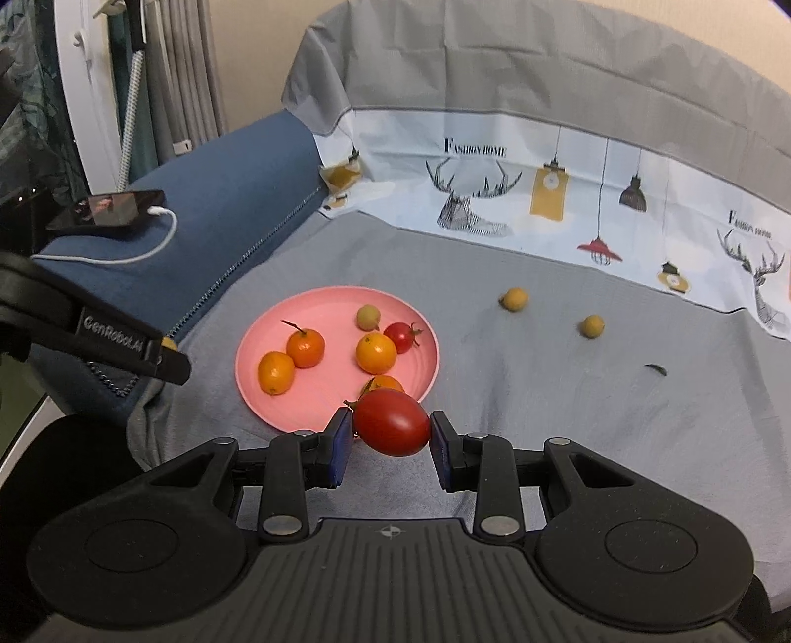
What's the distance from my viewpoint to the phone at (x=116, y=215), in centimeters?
28.8 cm
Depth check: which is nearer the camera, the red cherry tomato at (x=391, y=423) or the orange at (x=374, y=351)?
the red cherry tomato
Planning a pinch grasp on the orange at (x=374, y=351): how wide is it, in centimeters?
3.8 cm
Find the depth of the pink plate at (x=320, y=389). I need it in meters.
0.343 m
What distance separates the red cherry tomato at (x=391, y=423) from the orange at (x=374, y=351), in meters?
0.218 m
